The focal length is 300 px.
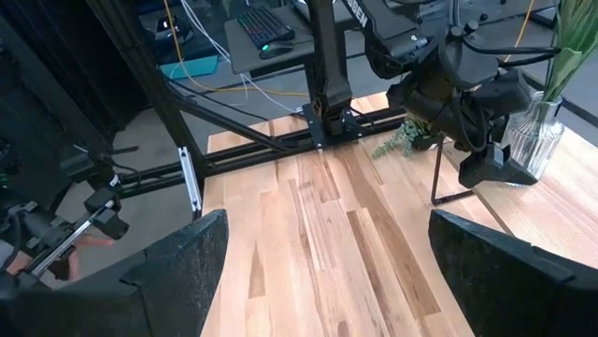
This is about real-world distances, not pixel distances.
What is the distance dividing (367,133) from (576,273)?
741 millimetres

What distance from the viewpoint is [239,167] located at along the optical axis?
0.79 metres

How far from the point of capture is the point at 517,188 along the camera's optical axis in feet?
1.37

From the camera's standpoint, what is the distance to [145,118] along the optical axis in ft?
9.46

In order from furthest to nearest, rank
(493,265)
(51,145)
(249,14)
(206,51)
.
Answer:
(206,51)
(51,145)
(249,14)
(493,265)

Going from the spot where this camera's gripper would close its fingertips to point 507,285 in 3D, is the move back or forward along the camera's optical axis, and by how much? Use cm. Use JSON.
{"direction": "back", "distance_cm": 3.9}

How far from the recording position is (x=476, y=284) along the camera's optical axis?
0.08 m

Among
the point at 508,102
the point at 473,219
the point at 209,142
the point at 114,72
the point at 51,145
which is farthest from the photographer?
the point at 114,72

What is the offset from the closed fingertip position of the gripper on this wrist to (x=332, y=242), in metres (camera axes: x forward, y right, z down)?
(0.471, 0.042, 0.123)

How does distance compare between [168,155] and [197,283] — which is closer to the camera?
[197,283]

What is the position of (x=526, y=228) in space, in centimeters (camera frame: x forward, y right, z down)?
(37.1, 27.7, 7.5)

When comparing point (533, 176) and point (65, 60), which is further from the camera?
point (65, 60)

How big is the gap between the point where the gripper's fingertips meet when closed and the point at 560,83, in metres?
0.35

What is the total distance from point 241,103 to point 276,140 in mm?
2059

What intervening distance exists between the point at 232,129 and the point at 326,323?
466 mm

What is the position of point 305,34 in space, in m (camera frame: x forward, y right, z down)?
(1.172, 0.001, -0.526)

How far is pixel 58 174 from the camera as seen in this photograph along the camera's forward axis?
2236 millimetres

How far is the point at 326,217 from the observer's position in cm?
62.4

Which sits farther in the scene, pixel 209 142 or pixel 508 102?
pixel 209 142

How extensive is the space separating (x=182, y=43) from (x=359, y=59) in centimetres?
204.9

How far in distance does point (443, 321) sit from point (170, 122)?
0.65 metres

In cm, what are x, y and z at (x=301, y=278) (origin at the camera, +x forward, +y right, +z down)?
(53.8, -0.6, 19.5)

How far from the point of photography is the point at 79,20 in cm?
229.6

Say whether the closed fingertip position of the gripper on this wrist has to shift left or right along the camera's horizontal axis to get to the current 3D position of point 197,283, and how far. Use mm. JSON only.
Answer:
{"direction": "left", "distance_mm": 40}

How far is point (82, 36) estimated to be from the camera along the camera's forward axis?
2.33 meters

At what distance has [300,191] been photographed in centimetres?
69.1

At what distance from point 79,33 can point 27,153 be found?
1000 mm
